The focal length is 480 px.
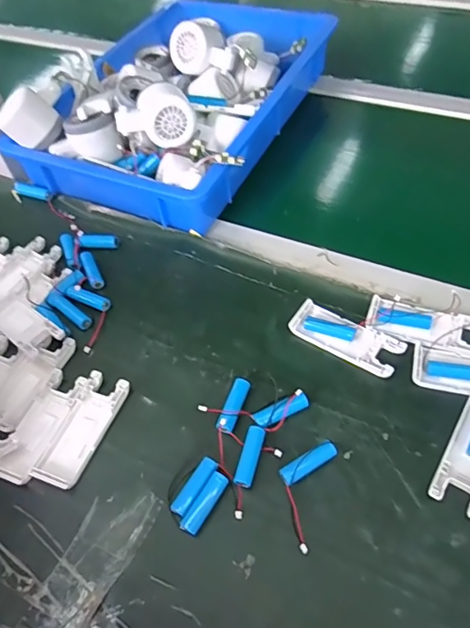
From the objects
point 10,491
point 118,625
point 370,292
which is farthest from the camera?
point 370,292

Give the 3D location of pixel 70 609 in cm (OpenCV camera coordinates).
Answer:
(-12.0, 21.6, 34.3)

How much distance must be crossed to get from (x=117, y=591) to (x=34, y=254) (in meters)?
0.380

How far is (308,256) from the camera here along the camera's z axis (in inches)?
20.48

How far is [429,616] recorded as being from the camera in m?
0.317

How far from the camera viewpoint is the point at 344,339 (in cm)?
45.1

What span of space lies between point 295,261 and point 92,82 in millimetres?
369

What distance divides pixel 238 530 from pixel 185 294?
0.801 feet

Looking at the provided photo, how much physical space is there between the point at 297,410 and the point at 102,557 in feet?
0.635

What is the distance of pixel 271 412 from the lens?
0.407m

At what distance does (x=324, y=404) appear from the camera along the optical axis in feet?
1.382

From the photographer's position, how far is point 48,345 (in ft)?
1.577

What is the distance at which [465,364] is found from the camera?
1.388ft

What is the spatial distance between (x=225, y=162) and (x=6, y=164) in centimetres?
31.5

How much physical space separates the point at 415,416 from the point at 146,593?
259 mm

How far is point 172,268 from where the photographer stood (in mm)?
532

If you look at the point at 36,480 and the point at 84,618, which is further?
the point at 36,480

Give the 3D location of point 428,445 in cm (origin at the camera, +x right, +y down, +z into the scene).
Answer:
(16.1, 10.9, 38.9)

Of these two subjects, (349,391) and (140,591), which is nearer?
(140,591)

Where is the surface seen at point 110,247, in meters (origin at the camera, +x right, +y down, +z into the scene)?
(-0.142, -0.076, 0.550)

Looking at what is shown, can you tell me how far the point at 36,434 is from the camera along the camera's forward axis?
0.424m

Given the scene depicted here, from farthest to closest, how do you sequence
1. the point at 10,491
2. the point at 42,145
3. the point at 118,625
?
the point at 42,145 → the point at 10,491 → the point at 118,625
